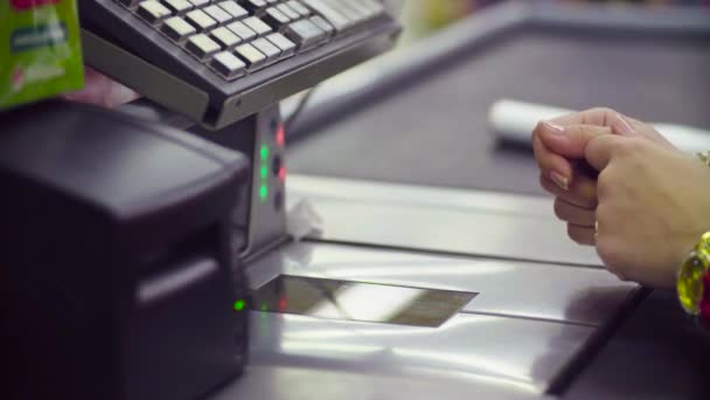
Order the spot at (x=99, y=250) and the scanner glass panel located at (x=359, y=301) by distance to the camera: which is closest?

the spot at (x=99, y=250)

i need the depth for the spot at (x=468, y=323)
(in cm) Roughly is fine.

approximately 105cm

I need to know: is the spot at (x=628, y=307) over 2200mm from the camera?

no

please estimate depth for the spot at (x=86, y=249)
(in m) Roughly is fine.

approximately 0.85m

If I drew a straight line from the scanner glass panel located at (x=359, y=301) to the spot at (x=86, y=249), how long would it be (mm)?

approximately 279mm

